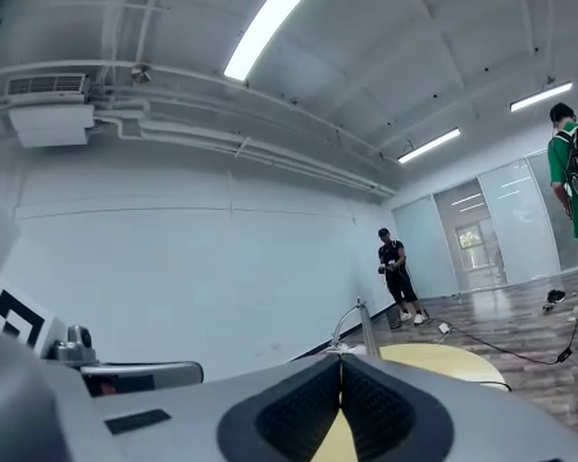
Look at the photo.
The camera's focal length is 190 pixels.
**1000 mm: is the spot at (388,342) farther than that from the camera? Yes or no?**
yes

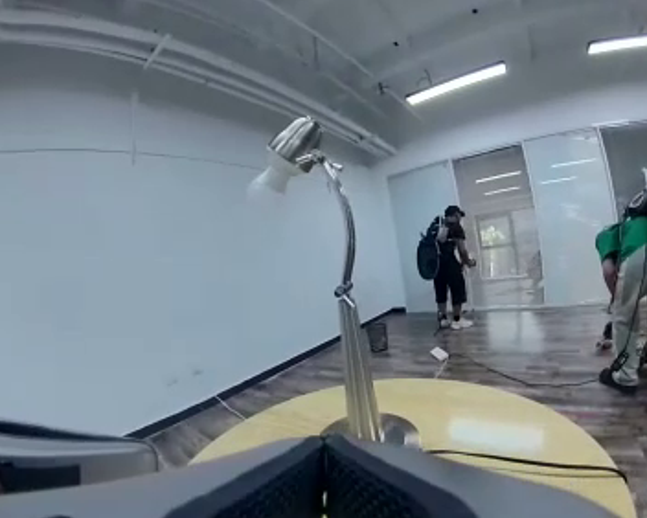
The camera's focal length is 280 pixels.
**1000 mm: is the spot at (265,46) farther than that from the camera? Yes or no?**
yes

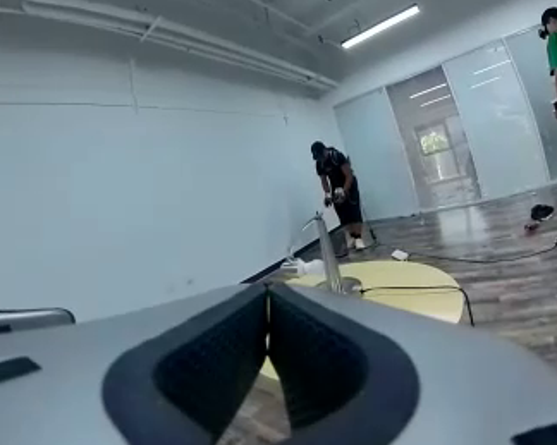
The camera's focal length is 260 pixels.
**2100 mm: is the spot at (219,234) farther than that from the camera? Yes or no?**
yes

